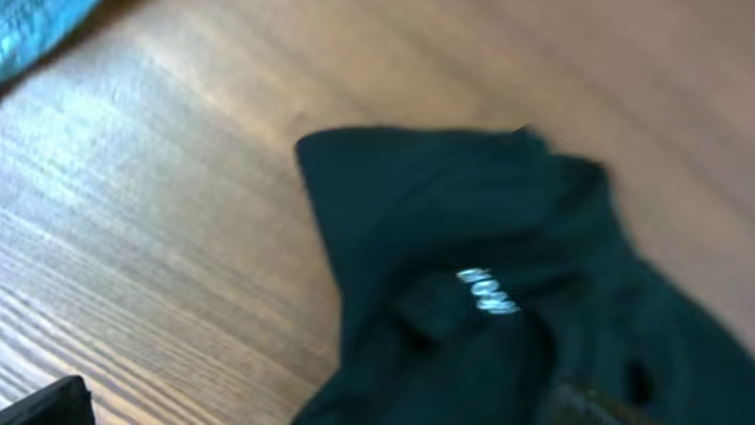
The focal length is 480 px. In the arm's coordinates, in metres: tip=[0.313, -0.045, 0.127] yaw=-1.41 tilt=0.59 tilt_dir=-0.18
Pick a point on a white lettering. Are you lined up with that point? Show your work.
White lettering: pixel (487, 291)
Spot straight below the gripper: (260, 328)
Offset right in the picture ≈ 0.118 m
Offset up in the picture ≈ 0.018 m
Picture right, in the arm's axes = (cos(yaw), sin(yaw)) = (cos(-1.41), sin(-1.41)) = (0.160, -0.987)
Picture up, in the arm's axes = (-sin(yaw), cos(yaw)) = (0.987, 0.160)
Move = offset right × picture right + offset up × picture up = 0.118 × (0.160, -0.987) + 0.018 × (0.987, 0.160) = (0.037, -0.114) m
Goal = tip + move = (0.313, -0.045) + (0.037, -0.114) = (0.350, -0.159) m
Distance to move = √(0.037² + (-0.114)²) = 0.120 m
Lined up (within 0.02 m)? 0.120 ≥ 0.02, so no
